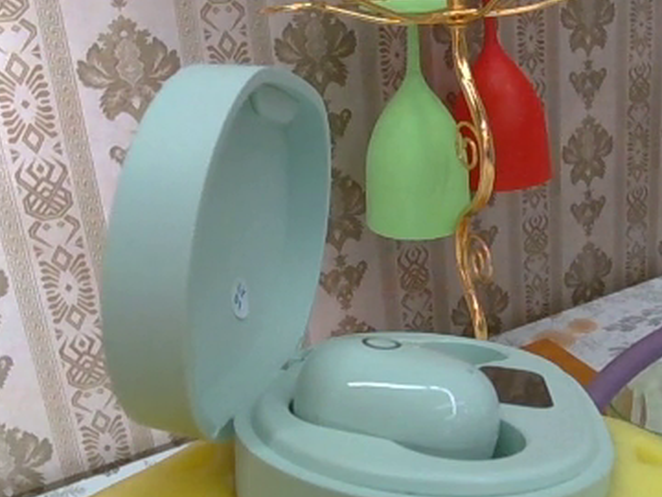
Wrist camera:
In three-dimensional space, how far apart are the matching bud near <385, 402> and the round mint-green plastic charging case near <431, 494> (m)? 0.011 m.
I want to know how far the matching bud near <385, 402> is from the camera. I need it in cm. 6.7 cm.
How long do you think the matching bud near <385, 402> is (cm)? 2.0 cm.
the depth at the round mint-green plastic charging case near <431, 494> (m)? 0.058 m.
